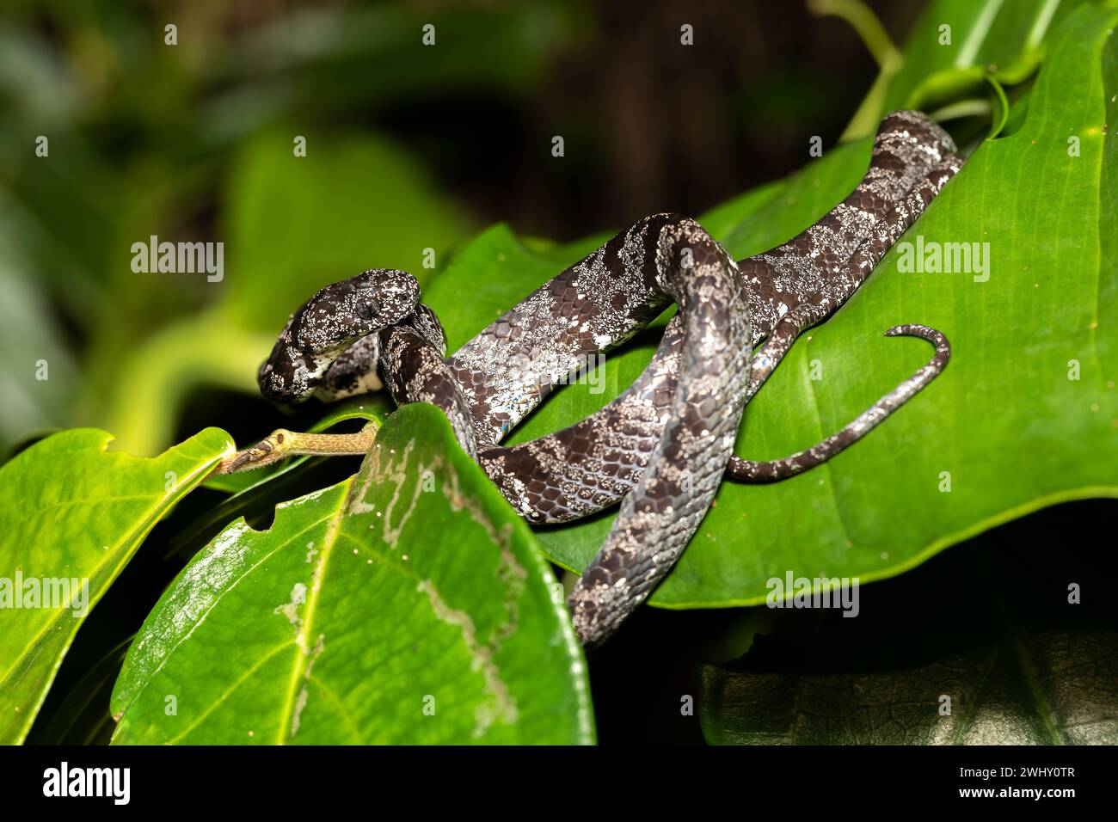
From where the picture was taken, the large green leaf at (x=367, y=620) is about 14.2 cm away.
